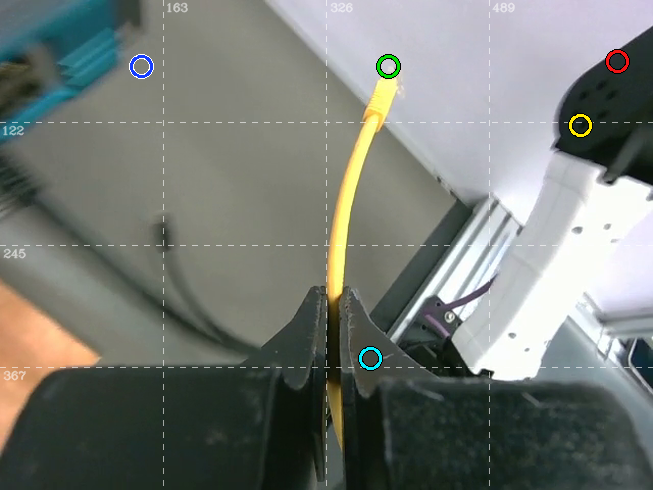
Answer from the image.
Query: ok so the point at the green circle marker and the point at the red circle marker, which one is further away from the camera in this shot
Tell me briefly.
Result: The point at the green circle marker lies farther out.
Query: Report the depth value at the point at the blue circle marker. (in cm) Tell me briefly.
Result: About 47.3 cm.
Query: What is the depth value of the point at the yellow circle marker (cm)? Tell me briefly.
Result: Looks like 28.7 cm.
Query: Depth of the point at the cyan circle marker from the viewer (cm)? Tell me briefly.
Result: I'd estimate 8.2 cm.
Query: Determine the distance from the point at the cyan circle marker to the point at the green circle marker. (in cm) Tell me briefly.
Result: 58.9 cm or so.
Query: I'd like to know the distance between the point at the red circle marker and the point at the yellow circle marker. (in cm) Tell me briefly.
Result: That's roughly 4.4 cm.
